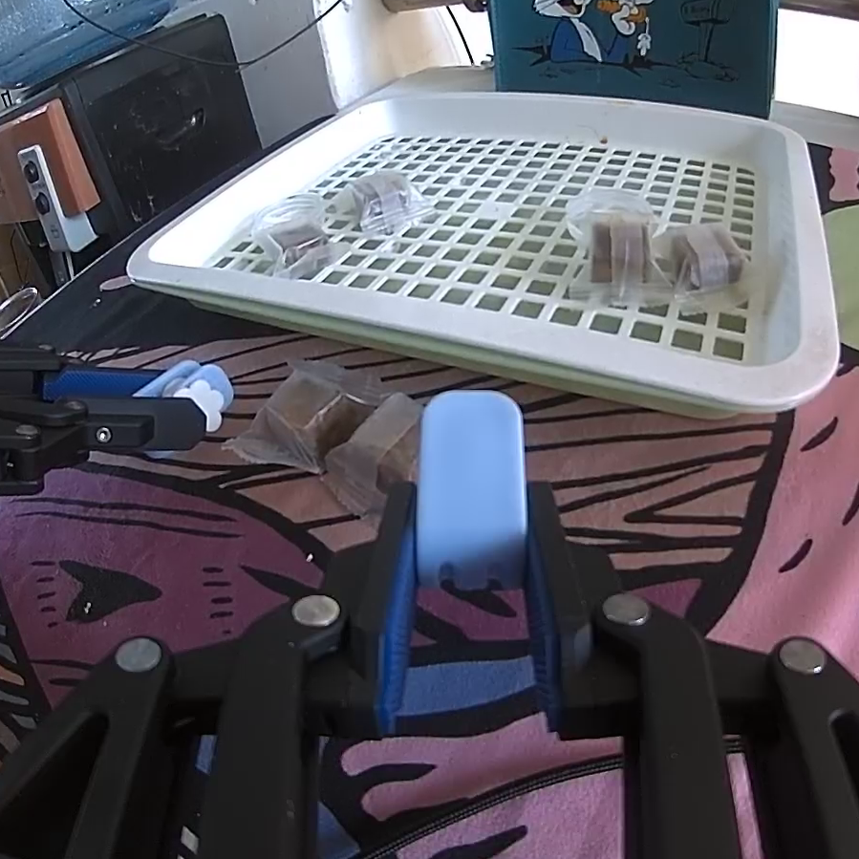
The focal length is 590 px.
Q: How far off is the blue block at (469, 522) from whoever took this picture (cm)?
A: about 10.4 centimeters
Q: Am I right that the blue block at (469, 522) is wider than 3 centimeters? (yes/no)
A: no
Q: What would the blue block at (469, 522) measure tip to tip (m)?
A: about 0.039 meters
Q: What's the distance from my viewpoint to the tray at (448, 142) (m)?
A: about 0.392 meters
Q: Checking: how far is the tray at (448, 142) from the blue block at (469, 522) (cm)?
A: about 33.7 centimeters
